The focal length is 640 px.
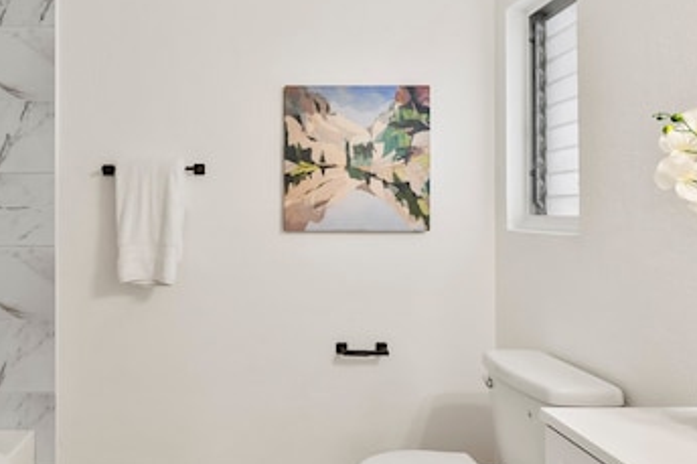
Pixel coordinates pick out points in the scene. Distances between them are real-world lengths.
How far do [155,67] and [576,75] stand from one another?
5.12ft

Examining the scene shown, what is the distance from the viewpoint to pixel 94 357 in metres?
2.51

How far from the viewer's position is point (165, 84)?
2520mm

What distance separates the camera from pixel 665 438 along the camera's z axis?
1.32 metres

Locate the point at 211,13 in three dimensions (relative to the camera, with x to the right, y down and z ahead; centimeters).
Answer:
(-57, -90, 254)

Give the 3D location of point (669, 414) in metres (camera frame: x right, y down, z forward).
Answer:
(0.65, 0.38, 1.48)

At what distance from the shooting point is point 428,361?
2.73m

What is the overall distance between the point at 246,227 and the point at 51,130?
89 centimetres

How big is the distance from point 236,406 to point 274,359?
0.82ft

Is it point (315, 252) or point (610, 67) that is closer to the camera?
point (610, 67)

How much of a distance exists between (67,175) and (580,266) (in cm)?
192

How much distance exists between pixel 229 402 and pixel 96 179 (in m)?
1.07

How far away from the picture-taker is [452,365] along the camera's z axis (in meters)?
2.74

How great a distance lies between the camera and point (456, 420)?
2.75 m

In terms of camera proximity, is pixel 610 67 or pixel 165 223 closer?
pixel 610 67

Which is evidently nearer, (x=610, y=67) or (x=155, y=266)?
(x=610, y=67)

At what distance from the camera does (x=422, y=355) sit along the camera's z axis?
2.72 m

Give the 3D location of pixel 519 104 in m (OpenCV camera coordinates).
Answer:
(0.66, -0.51, 2.67)

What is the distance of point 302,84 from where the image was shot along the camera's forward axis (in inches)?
103

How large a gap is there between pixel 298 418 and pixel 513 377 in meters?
0.99

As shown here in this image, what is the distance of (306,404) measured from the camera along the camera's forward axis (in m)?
2.66
